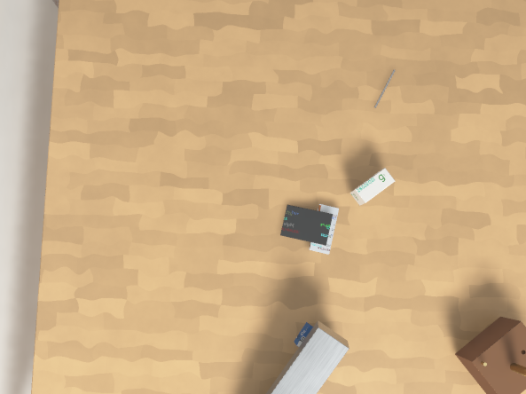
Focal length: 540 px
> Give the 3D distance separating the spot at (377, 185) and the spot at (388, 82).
about 19.3 cm
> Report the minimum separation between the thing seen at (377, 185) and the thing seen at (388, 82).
about 11.1 cm
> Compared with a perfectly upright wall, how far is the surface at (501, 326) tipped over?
about 0°
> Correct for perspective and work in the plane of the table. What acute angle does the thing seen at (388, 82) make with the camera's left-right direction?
about 62°
